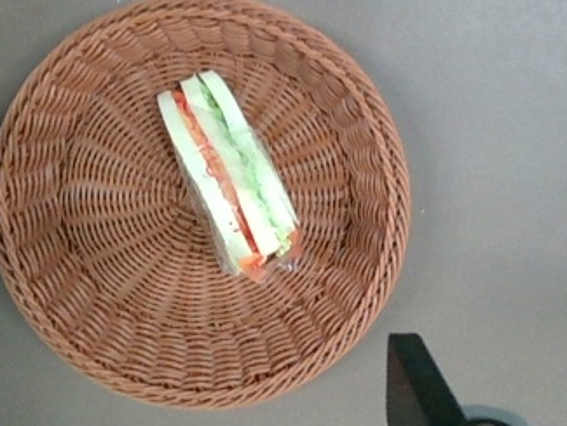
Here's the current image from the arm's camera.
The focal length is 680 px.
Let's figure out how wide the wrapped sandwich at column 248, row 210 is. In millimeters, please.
I'd put it at 52mm.
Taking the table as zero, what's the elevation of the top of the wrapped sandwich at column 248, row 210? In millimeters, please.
It reaches 121mm.
